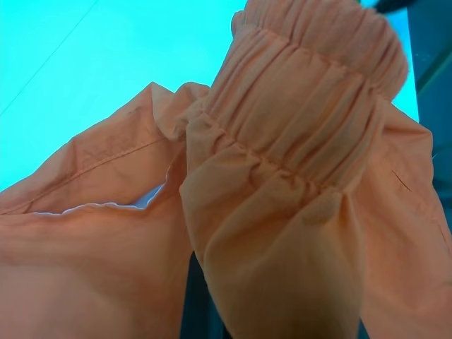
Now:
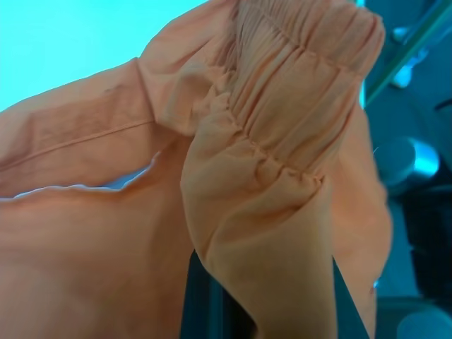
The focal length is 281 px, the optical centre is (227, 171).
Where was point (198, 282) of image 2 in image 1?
on the gripper
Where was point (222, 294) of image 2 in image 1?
on the gripper
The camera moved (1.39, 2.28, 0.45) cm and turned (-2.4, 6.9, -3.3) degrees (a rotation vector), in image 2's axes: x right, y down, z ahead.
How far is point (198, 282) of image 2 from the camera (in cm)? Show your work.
Match in image 1: it moves with the camera, so can't triangulate
Estimated depth ~ 6.3 cm
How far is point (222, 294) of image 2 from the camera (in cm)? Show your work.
Match in image 1: it moves with the camera, so can't triangulate
Estimated depth ~ 6.0 cm
